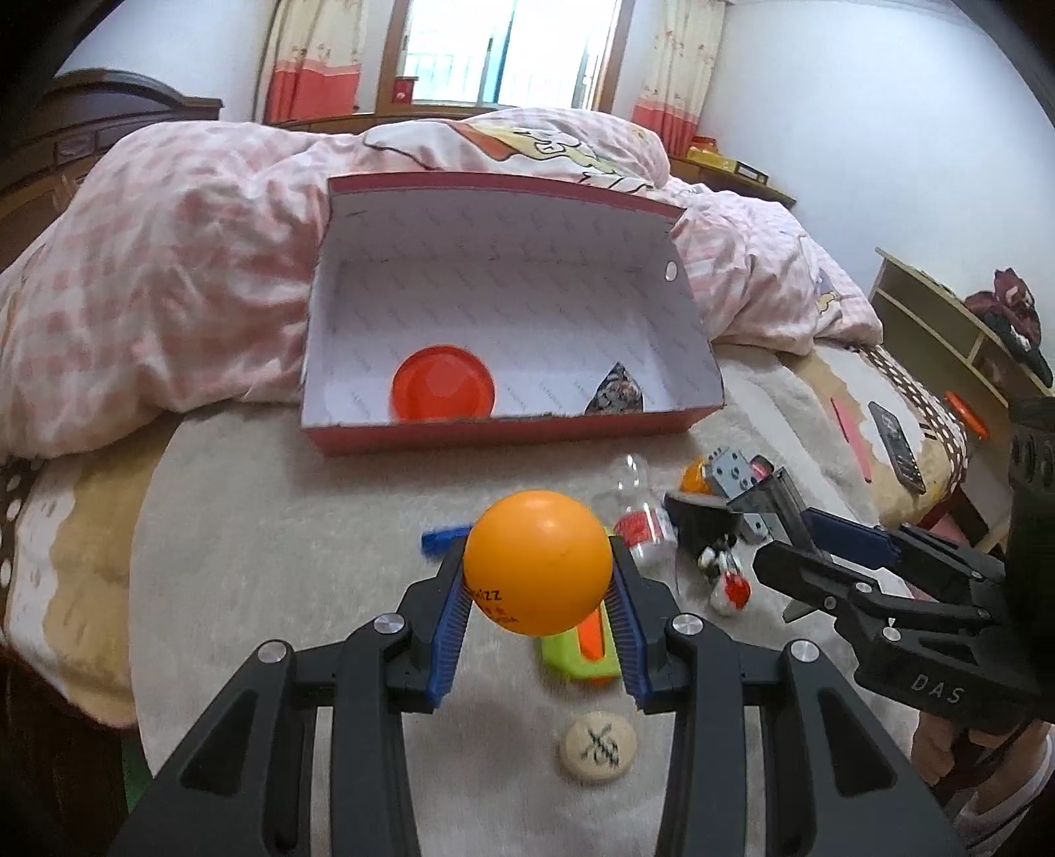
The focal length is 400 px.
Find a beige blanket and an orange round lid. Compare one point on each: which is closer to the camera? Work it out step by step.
Beige blanket: at (277, 561), depth ≈ 17.9 cm
Orange round lid: at (444, 393), depth ≈ 24.8 cm
Compare the depths: 17.9 < 24.8
Closer to the camera: beige blanket
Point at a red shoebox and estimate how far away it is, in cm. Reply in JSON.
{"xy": [502, 429], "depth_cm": 23.7}
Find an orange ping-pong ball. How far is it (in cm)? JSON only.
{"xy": [538, 561], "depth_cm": 8.8}
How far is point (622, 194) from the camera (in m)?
0.260
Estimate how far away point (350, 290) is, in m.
0.277
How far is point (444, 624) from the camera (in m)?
0.081
